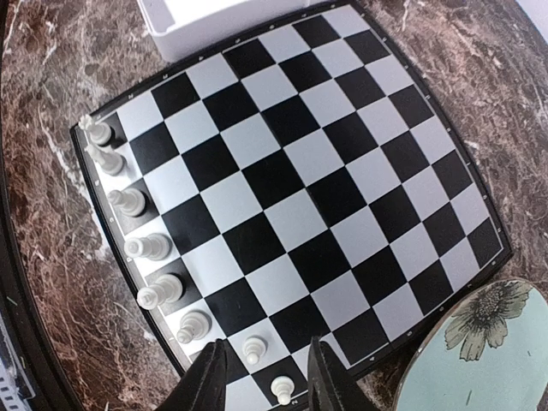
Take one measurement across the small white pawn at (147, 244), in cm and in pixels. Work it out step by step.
Actual size ~ 1.3 cm
Edges: (147, 236), (147, 258)
Size in pixels = 258 - 236 = 22 px
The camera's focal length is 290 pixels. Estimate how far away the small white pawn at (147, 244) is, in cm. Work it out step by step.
Distance from the camera = focal length * actual size / size in pixels = 290 * 1.3 / 22 = 17.1 cm
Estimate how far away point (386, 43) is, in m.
0.21
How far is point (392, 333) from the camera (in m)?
0.18
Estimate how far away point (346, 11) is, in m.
0.22
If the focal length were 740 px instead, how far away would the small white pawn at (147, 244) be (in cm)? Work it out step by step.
Distance from the camera = focal length * actual size / size in pixels = 740 * 1.3 / 22 = 43.7 cm
